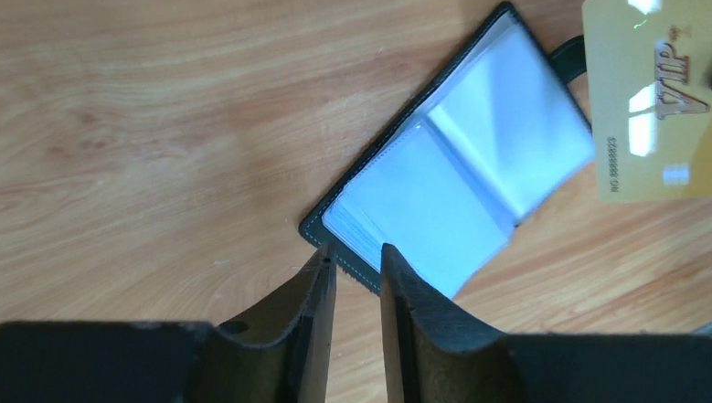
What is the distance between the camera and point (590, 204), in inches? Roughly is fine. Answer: 10 inches
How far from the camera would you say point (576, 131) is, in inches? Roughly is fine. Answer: 9 inches
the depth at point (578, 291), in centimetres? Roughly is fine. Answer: 27 centimetres
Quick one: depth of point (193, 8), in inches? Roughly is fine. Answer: 6 inches
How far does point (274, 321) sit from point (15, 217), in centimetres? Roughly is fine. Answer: 16 centimetres
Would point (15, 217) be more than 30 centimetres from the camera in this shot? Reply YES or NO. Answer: NO
